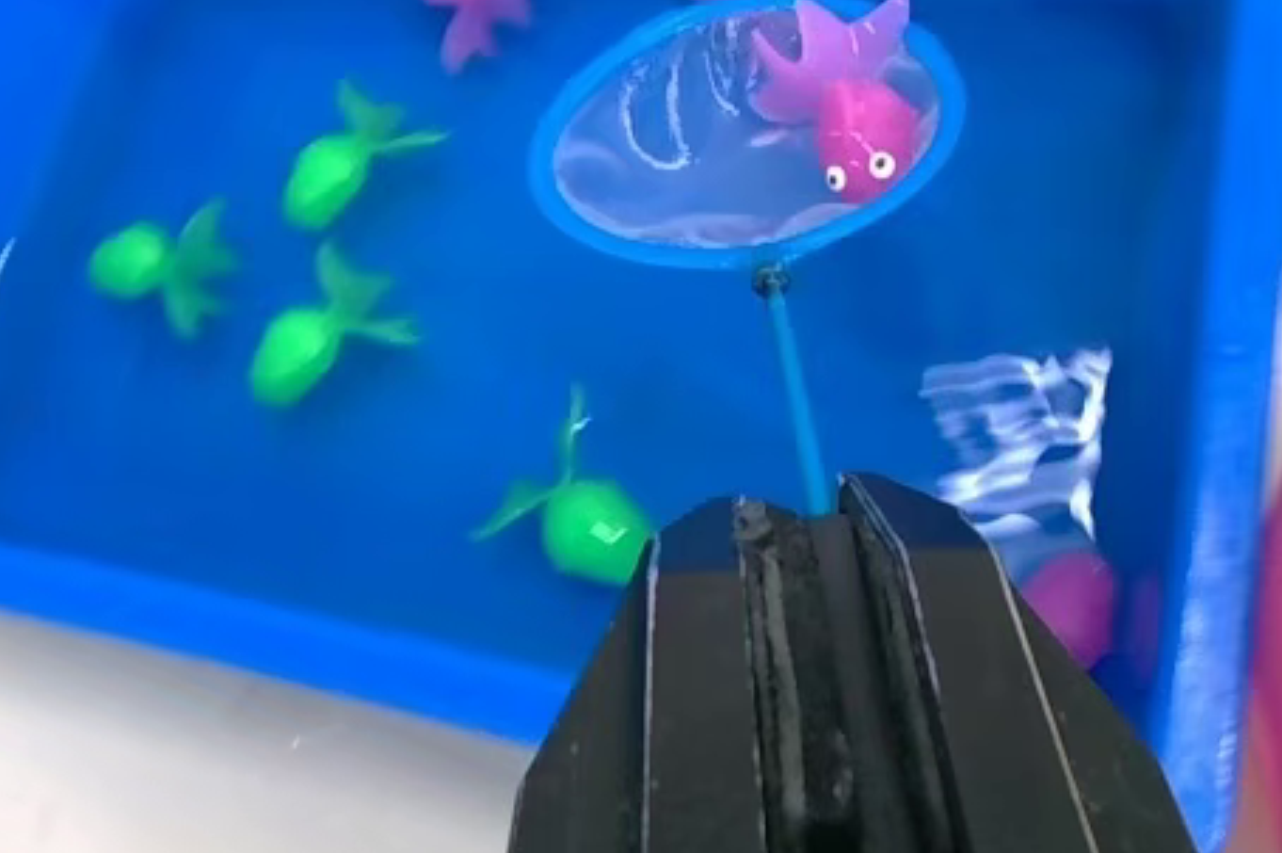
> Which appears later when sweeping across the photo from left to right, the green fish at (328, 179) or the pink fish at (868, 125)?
The pink fish.
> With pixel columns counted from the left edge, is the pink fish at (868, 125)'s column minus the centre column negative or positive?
Positive.
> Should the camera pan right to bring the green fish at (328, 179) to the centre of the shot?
No.
